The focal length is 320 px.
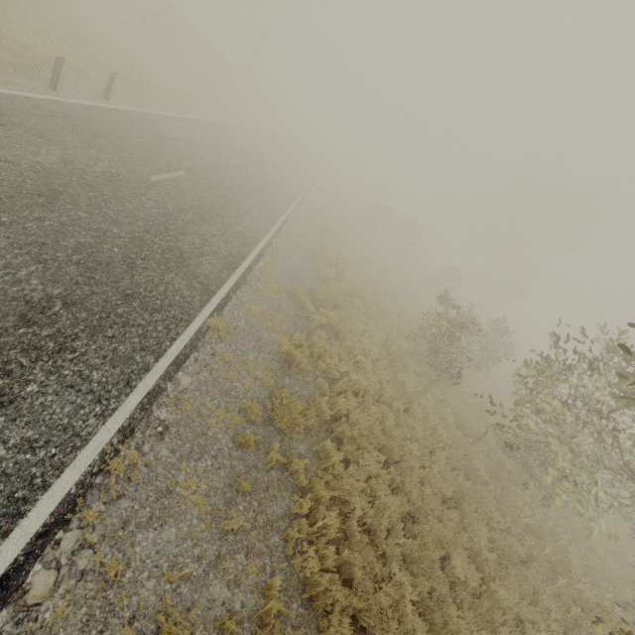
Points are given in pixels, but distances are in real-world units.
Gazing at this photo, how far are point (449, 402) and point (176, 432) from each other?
11072 mm

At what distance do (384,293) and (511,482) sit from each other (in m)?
9.77

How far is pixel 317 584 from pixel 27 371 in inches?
190

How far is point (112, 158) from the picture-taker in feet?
29.1

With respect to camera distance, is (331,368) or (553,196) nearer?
(331,368)

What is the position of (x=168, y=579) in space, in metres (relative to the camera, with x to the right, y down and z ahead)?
(-1.69, 2.96, 3.58)

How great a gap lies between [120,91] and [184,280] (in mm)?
12569

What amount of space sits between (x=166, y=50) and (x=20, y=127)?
85.3ft

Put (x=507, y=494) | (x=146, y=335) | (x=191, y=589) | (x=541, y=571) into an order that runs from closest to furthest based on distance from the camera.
1. (x=191, y=589)
2. (x=146, y=335)
3. (x=541, y=571)
4. (x=507, y=494)

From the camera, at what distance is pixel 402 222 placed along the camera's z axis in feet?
106

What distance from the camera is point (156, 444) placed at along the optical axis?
15.0ft

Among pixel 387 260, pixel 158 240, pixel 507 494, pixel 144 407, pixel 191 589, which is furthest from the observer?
pixel 387 260

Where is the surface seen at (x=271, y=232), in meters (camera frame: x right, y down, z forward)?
(-1.89, -3.48, 13.02)

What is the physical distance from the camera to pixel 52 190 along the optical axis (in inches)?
253

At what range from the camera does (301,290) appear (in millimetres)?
11336

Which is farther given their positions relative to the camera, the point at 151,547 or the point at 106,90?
the point at 106,90

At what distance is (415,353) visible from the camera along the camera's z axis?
1339cm

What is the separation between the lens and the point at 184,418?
5074 millimetres

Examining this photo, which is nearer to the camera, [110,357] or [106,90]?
[110,357]

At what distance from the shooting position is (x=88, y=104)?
1059 cm

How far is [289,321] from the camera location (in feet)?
30.5
